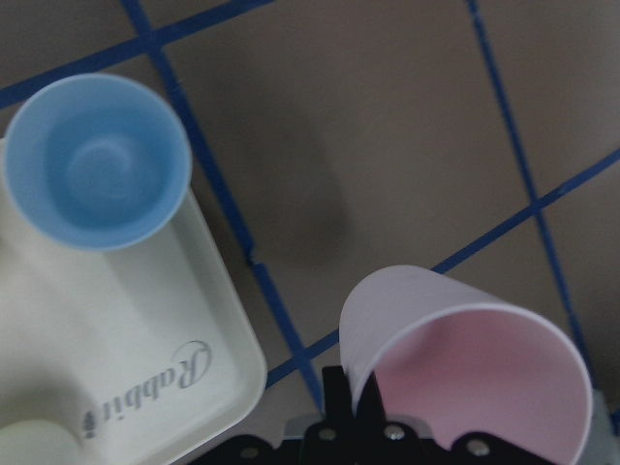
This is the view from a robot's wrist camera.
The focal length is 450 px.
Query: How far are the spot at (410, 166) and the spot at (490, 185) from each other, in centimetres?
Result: Around 8.0 centimetres.
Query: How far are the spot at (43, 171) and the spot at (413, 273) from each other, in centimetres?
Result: Around 19.1 centimetres.
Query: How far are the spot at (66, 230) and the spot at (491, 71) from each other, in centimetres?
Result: Around 33.8 centimetres.
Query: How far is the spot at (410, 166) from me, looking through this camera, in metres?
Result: Around 0.354 metres.
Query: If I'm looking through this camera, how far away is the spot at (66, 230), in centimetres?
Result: 21.4 centimetres.
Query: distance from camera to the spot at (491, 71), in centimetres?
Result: Maybe 37.4 centimetres.
